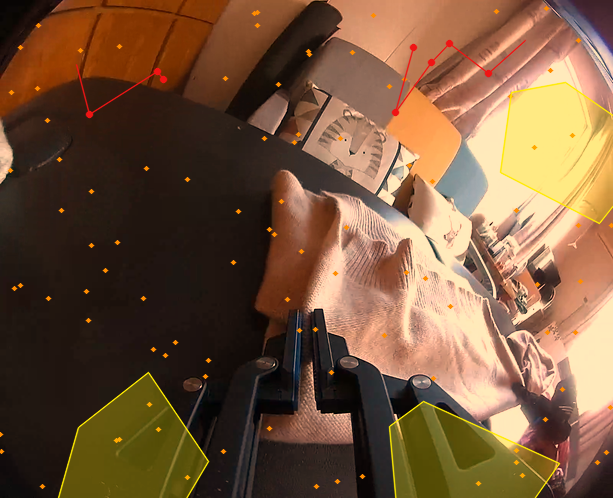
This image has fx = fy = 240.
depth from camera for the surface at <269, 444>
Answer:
0.104 m
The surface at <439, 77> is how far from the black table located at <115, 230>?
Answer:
1.345 m
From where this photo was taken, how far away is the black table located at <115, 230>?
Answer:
0.132 m
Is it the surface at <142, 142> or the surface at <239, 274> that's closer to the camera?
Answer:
the surface at <239, 274>
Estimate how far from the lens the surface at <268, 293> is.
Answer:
0.157 m
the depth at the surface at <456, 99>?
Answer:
0.773 m
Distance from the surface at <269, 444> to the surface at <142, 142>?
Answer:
0.306 m
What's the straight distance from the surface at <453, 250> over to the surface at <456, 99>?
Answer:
0.769 m
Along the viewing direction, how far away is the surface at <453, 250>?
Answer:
0.955 m
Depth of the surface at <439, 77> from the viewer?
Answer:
0.761 m
